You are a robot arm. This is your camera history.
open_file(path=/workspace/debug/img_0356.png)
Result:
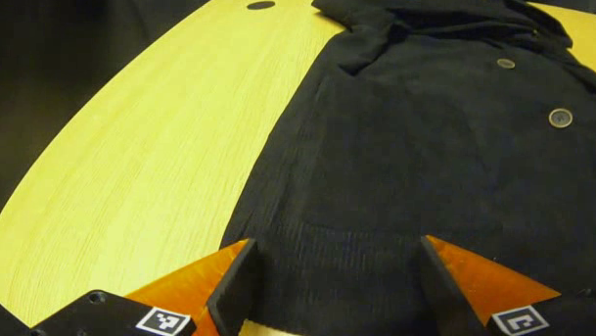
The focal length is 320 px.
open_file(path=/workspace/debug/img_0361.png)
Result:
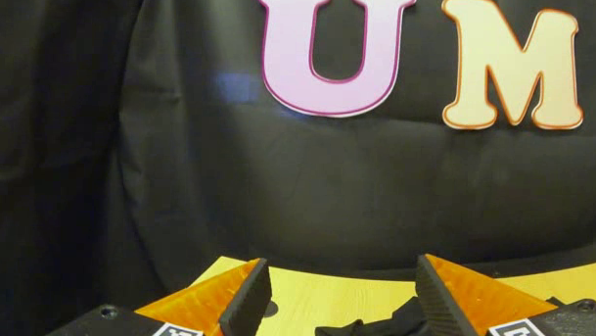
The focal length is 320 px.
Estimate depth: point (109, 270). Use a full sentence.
The estimated depth of point (109, 270) from the camera is 62.2 cm.
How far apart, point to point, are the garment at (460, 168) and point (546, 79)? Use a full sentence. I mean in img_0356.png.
Going straight from the garment at (460, 168) to point (546, 79) covers 16.4 cm.
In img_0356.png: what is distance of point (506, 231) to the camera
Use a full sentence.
The camera sees point (506, 231) at a depth of 13.9 cm.
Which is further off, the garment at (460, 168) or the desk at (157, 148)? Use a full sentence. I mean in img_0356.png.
Of the garment at (460, 168) and the desk at (157, 148), the one with the larger depth is the desk.
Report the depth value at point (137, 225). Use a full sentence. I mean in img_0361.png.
The estimated depth of point (137, 225) from the camera is 70.2 cm.
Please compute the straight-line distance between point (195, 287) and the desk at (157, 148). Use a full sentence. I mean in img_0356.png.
The 3D distance between point (195, 287) and the desk at (157, 148) comes to 16.0 cm.
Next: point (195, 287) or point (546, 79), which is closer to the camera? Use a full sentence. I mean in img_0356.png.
Measured from the camera, the closer of point (195, 287) and point (546, 79) is point (195, 287).
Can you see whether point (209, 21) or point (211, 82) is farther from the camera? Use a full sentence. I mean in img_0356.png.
Of the pair point (209, 21) and point (211, 82), the one farther out is point (209, 21).
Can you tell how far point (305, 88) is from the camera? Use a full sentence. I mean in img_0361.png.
Point (305, 88) sits 54.7 cm from the camera.
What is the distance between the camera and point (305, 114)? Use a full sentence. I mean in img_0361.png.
Relative to the camera, point (305, 114) sits at a depth of 55.7 cm.
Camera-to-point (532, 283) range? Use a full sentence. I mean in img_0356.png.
Point (532, 283) sits 8.3 cm from the camera.
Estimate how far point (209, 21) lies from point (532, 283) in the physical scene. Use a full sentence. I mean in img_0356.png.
Point (532, 283) and point (209, 21) are 52.4 cm apart.
